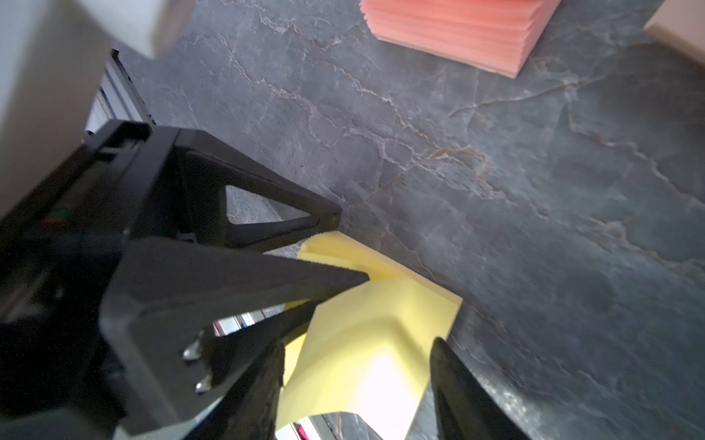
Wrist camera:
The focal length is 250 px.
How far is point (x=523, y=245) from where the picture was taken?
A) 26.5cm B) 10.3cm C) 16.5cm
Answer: B) 10.3cm
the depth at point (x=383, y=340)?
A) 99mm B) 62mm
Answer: A) 99mm
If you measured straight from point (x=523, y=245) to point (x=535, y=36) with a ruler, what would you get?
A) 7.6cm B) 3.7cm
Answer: A) 7.6cm
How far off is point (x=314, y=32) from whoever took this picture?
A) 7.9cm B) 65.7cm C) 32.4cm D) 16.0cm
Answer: D) 16.0cm
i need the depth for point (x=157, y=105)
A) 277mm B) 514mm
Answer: A) 277mm
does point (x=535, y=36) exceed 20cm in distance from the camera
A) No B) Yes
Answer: A) No
